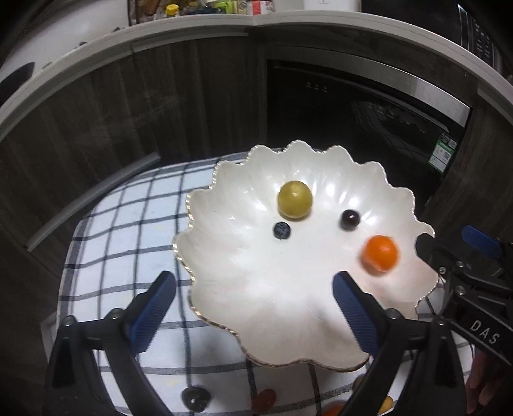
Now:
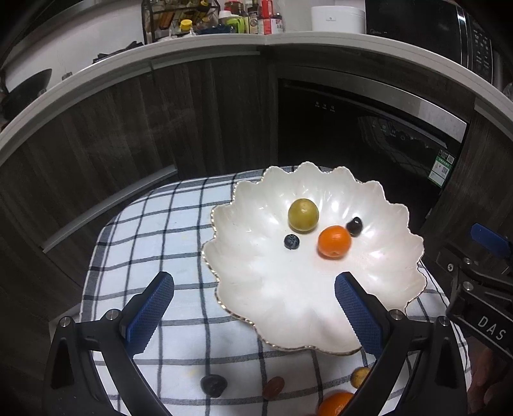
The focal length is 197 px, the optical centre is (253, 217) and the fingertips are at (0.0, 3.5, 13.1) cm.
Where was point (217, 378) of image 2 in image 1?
[200, 391]
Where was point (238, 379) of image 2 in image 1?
[224, 391]
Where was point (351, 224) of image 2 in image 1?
[348, 213]
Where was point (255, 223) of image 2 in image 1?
[239, 210]
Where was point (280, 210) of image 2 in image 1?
[268, 194]
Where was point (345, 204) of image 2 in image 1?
[342, 188]
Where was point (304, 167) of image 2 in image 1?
[295, 146]
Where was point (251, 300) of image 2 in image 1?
[233, 301]
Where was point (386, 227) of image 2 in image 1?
[389, 213]
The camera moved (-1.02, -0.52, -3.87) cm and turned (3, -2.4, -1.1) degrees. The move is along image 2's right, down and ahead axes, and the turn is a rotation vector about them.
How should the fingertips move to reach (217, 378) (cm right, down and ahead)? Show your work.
Same point in image 1: (200, 391)
Lens distortion: too large to triangulate
Depth by eye ≈ 15.2 cm
Right of the camera ≈ -3.7 cm
Down from the camera ≈ 16.8 cm
Offset = (right, down, depth) - fingertips = (-3.7, 16.8, 15.2) - (0.0, 3.5, 13.1) = (-3.7, 13.3, 2.1) cm
Would closing now pinch that exact spot? no
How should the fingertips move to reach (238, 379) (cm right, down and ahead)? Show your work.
Same point in image 1: (224, 391)
Lens distortion: too large to triangulate
Depth by eye ≈ 16.5 cm
Right of the camera ≈ -1.6 cm
Down from the camera ≈ 18.2 cm
Offset = (right, down, depth) - fingertips = (-1.6, 18.2, 16.5) - (0.0, 3.5, 13.1) = (-1.6, 14.7, 3.4) cm
Would closing now pinch that exact spot? no
